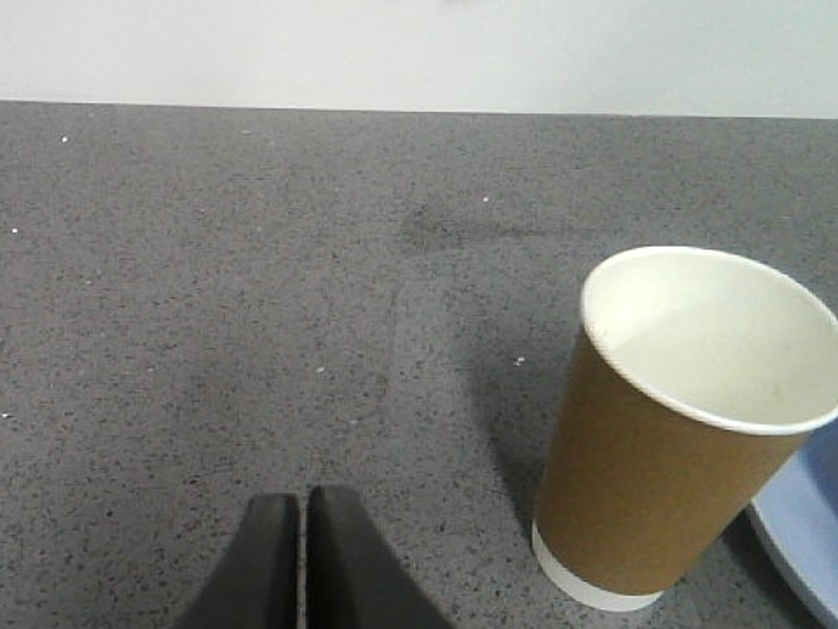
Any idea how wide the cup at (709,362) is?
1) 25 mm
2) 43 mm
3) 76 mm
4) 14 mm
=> 3
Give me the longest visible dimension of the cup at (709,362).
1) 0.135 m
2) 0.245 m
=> 1
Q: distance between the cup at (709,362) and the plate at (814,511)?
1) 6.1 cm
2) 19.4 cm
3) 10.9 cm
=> 3
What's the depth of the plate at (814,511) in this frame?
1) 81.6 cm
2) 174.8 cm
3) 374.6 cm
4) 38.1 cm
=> 4
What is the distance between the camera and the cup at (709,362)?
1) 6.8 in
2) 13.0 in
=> 2
